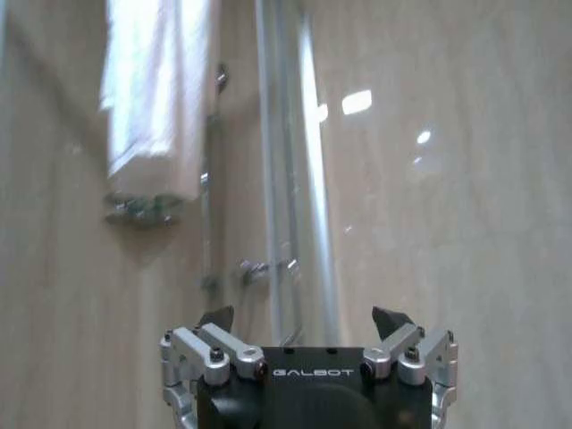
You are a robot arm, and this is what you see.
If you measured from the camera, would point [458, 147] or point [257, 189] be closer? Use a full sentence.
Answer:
Depth-wise, of point [458, 147] and point [257, 189], the nearer is point [458, 147].
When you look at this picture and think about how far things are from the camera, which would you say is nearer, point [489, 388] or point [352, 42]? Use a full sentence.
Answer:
Of point [489, 388] and point [352, 42], nearest the camera position is point [489, 388].
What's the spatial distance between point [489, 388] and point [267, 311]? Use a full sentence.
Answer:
Point [267, 311] lies at a distance from point [489, 388] of about 65.5 cm.
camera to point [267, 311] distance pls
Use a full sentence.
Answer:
From where the picture was taken, point [267, 311] is about 101.5 cm away.
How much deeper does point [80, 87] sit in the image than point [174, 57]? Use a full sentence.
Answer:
With point [174, 57] set to zero depth, point [80, 87] sits at 65.6 cm.
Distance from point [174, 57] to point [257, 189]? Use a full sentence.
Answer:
A straight line from point [257, 189] to point [174, 57] would be 71.1 cm long.
